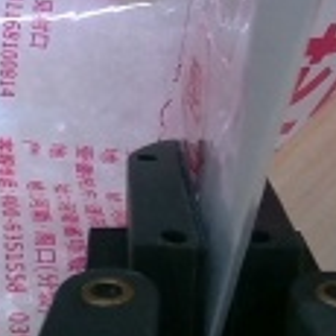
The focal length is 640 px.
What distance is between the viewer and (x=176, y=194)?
0.299 ft

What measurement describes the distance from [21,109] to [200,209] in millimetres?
38

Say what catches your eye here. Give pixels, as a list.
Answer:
- pink-and-clear sugar bag [10,94]

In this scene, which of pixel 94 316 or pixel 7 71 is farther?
pixel 7 71

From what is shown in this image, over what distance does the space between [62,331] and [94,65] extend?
0.06 meters

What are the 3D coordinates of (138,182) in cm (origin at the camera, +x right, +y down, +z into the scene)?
(-0.4, 0.2, 9.4)

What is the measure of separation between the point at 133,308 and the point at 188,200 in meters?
0.02

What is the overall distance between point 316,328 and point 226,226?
0.02m

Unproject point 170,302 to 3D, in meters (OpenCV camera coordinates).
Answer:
(0.000, 0.017, 0.079)

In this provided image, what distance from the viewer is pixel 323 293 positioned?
0.245ft

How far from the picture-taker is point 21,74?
0.355 ft

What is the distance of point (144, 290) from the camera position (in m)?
0.07

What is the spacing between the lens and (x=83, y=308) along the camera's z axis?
0.07m

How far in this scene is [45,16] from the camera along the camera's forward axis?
0.11m

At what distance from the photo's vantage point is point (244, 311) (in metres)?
0.08

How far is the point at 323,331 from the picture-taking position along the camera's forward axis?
0.221 feet
